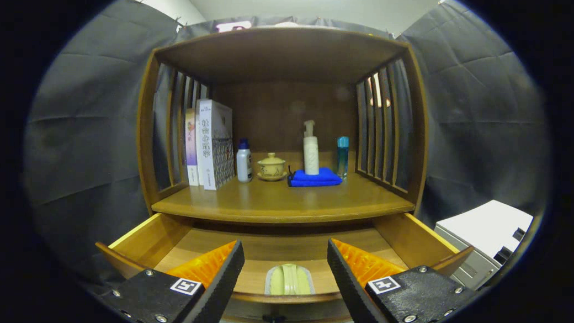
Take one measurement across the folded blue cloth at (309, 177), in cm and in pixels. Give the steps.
Actual span ~ 13.1 cm
Endpoints: (288, 179), (337, 175)
Span in the image = sqrt((337 - 288)**2 + (179 - 175)**2) = 49 px
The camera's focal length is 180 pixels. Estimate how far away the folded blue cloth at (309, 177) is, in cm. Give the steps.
Distance = focal length * actual span / span in the image = 180 * 13.1 / 49 = 48.1 cm
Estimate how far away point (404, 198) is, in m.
0.314
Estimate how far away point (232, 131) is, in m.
0.545
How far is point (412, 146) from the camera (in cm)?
28.6
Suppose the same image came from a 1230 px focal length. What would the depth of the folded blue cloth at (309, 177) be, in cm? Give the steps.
Distance = focal length * actual span / span in the image = 1230 * 13.1 / 49 = 328.8 cm
